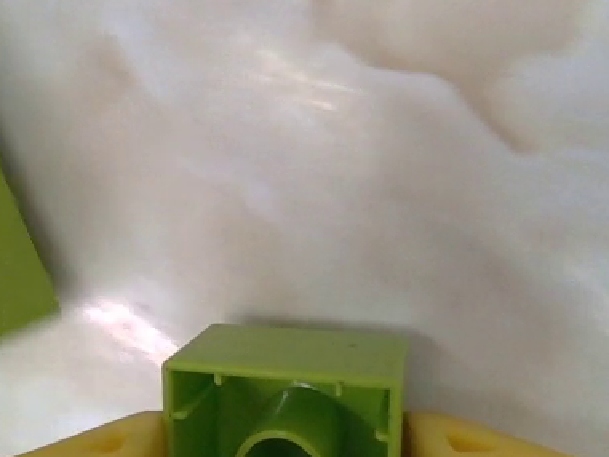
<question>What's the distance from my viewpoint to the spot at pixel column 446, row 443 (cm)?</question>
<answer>8.0</answer>
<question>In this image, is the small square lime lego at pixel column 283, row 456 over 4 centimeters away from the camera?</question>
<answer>yes</answer>
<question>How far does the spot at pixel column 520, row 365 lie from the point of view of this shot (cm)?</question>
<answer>9.8</answer>
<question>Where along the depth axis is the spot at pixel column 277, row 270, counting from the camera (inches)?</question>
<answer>4.1</answer>
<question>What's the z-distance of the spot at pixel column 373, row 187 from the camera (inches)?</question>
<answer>3.9</answer>
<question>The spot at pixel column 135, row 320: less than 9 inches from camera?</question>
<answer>yes</answer>
